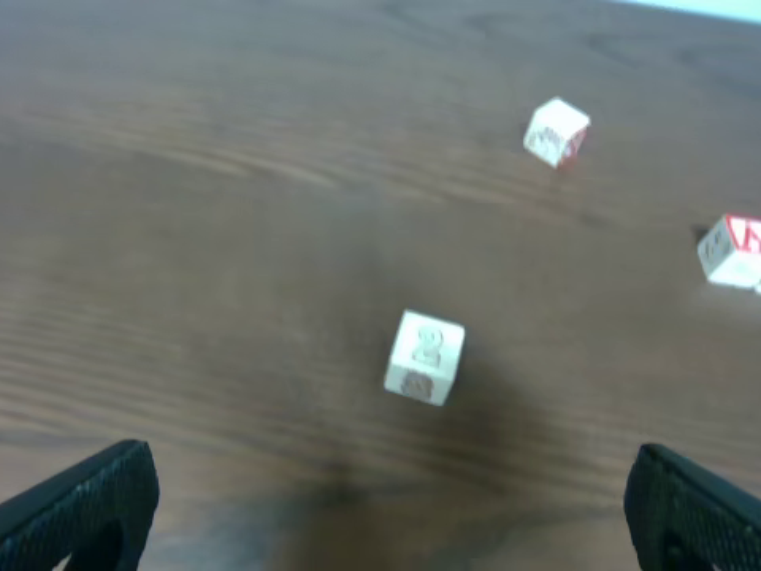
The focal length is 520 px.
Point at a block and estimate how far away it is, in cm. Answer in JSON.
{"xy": [432, 338], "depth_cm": 24.0}
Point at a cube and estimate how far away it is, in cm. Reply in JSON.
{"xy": [558, 127], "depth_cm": 35.1}
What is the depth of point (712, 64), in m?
0.488
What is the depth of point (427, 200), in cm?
33.9
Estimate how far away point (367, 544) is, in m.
0.216
